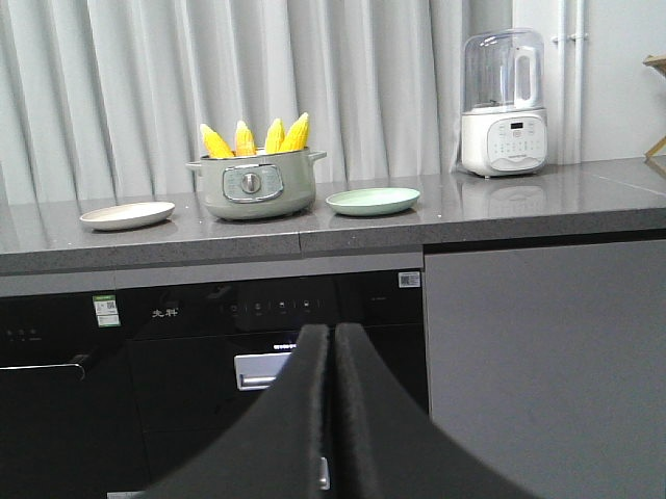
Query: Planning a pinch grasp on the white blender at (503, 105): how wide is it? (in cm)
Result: 23
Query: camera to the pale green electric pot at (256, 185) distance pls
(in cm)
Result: 102
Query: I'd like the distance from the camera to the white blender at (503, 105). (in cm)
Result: 136
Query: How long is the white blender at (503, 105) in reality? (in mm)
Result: 369
